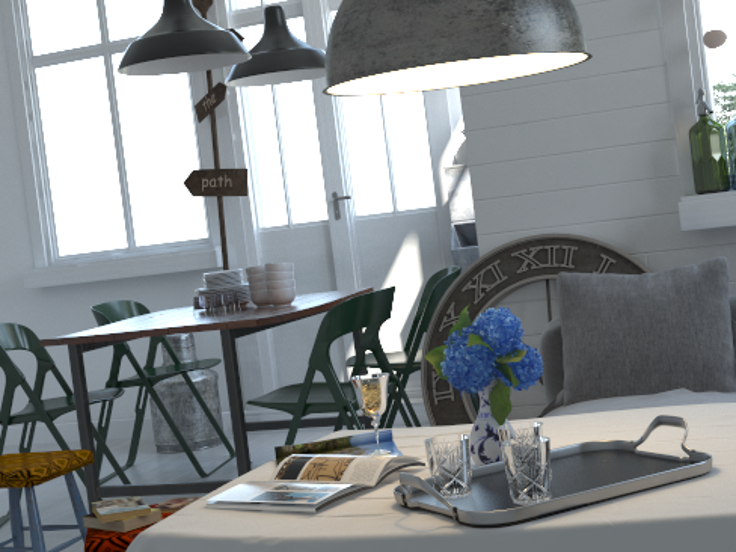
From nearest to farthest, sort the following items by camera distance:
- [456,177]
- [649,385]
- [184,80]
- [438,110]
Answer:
1. [649,385]
2. [456,177]
3. [438,110]
4. [184,80]

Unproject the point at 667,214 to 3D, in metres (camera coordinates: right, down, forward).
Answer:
(1.21, -0.25, 5.44)

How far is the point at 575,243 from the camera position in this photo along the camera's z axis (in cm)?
550

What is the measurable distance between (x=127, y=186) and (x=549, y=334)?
15.1 ft

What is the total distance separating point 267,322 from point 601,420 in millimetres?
2519

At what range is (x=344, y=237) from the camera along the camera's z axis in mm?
8417

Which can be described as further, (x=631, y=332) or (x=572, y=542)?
(x=631, y=332)

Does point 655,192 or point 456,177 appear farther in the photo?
point 456,177

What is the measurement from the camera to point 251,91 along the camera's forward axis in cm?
863

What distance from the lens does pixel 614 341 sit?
4878 millimetres

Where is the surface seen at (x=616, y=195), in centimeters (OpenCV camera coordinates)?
(101, -33, 550)

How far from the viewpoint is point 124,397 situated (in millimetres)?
9079

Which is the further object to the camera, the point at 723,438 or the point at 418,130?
the point at 418,130

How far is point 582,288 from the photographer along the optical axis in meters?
5.02

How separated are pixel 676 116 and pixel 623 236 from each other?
0.52m

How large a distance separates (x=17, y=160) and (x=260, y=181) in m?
1.83

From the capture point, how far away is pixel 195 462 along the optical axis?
285 inches

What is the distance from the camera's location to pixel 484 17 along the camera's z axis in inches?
106

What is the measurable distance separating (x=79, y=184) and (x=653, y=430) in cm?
658

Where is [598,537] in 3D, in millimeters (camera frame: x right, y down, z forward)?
(408, 464, 2390)

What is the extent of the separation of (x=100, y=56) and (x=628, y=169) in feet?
15.3

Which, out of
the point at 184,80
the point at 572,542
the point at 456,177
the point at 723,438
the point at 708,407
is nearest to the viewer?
the point at 572,542

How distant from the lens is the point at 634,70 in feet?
17.8
